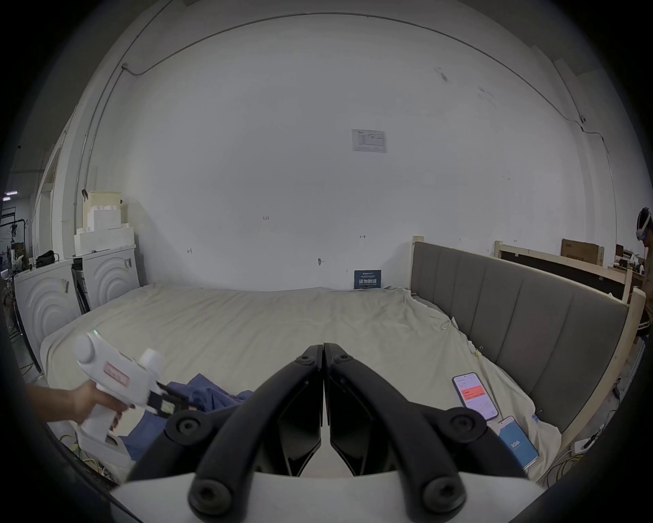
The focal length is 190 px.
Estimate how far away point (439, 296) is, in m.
0.765
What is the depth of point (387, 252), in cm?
120.8
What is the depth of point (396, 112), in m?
1.028
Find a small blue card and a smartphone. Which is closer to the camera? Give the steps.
Small blue card: pixel (364, 278), depth ≈ 123.8 cm
Smartphone: pixel (470, 380), depth ≈ 35.5 cm
Depths: 35.5 < 123.8
Closer to the camera: smartphone
